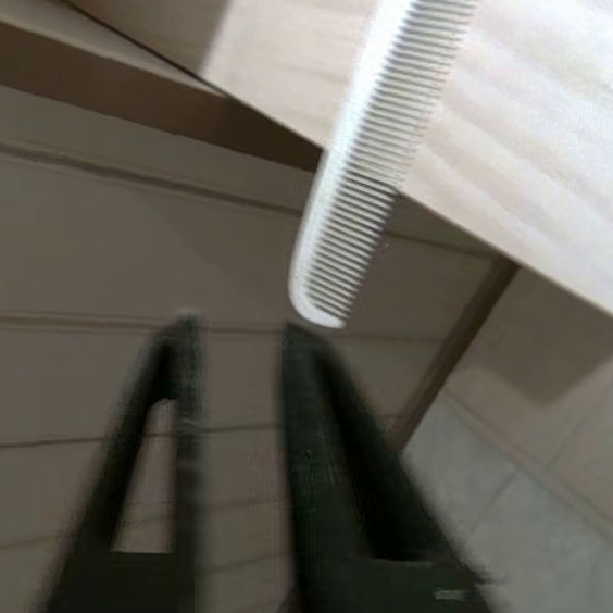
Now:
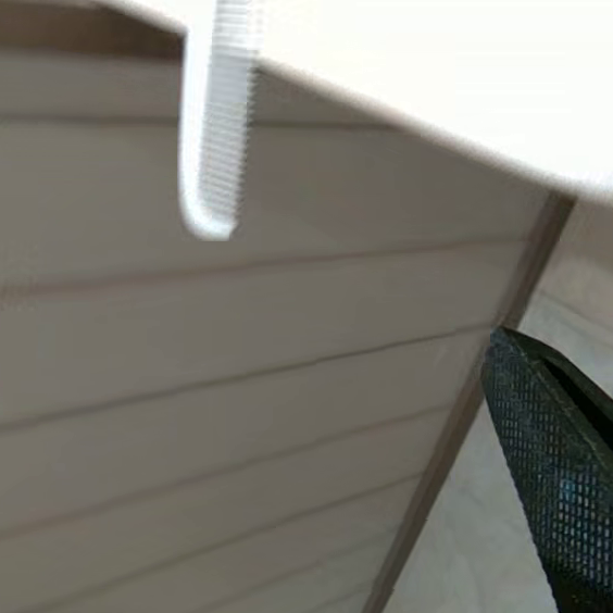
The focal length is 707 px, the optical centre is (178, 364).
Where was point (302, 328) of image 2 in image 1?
[244, 393]
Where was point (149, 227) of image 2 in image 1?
[134, 276]
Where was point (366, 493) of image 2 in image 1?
[265, 559]
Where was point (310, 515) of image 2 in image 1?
[212, 574]
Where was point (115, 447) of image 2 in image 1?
[53, 482]
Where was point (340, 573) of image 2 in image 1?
out of view
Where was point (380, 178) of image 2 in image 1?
hidden
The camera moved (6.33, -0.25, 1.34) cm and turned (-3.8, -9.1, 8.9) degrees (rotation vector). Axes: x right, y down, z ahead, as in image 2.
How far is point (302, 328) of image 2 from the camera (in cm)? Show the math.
In image 1: (244, 393)
Lens distortion: small
With the camera's turn undone = (244, 393) rotated by (3.8, 9.1, -8.9) degrees = (360, 327)
Parallax in x = 360 - 302 = 58 px
Pixels from centre = 360 - 178 = 182 px
Depth = (focal length * move right - pixels from centre * move ahead) / parallax = (707 * 6.33 - 182 * 1.34) / 58 = (4475.31 - 243.88) / 58 = 4231.43 / 58 = 73.0 cm
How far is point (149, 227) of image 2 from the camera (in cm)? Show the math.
In image 1: (134, 276)
Lens distortion: small
With the camera's turn undone = (134, 276) rotated by (3.8, 9.1, -8.9) degrees = (229, 227)
Parallax in x = 229 - 149 = 80 px
Pixels from centre = 229 - 178 = 51 px
Depth = (focal length * move right - pixels from centre * move ahead) / parallax = (707 * 6.33 - 51 * 1.34) / 80 = (4475.31 - 68.34) / 80 = 4406.97 / 80 = 55.1 cm
